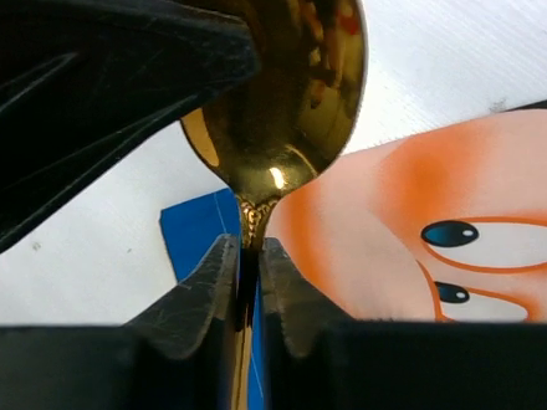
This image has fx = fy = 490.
Measured from the camera, pixel column 377, row 10 is 329 millimetres away.
The gold spoon at column 276, row 42 is at a depth of 105 millimetres.
Comparing pixel column 25, row 92 and pixel column 111, row 286, the more distant object is pixel column 111, row 286.
Of pixel column 363, row 388 and pixel column 315, row 170, the more distant from the viewpoint is pixel column 315, row 170.
The z-distance from the camera to pixel column 373, row 194 is 326 millimetres.
The camera sees pixel column 487, row 132 at a depth of 311 millimetres.
In the real scene, pixel column 363, row 388 and the gold spoon at column 276, row 42 are separated by 83 millimetres, point to point.
